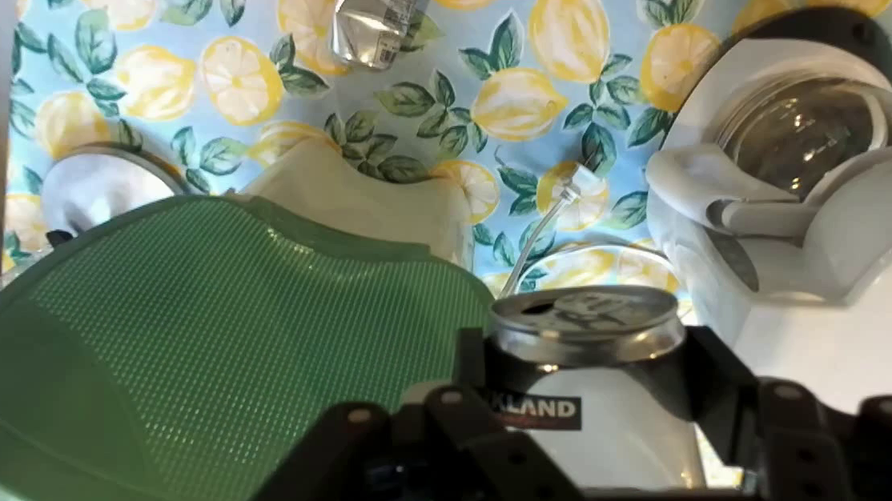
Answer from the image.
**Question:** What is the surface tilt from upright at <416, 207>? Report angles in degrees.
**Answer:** 8 deg.

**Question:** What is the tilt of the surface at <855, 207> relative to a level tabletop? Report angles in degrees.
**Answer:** 80 deg.

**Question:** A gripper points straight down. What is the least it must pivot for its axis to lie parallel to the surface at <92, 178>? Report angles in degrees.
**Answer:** 88 deg.

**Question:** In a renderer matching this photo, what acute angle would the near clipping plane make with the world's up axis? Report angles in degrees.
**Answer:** 61 deg.

